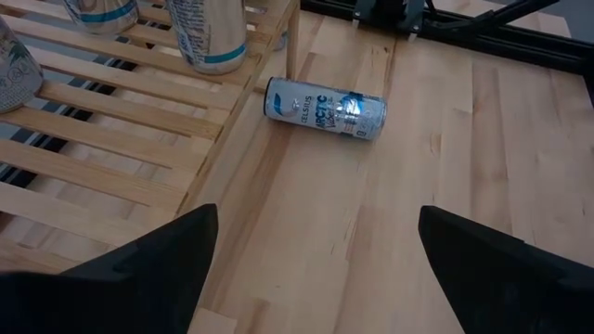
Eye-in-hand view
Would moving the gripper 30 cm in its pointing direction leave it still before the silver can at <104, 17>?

no

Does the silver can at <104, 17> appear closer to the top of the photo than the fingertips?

yes

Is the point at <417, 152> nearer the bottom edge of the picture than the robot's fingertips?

no

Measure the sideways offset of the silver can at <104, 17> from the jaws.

left 6.4 in

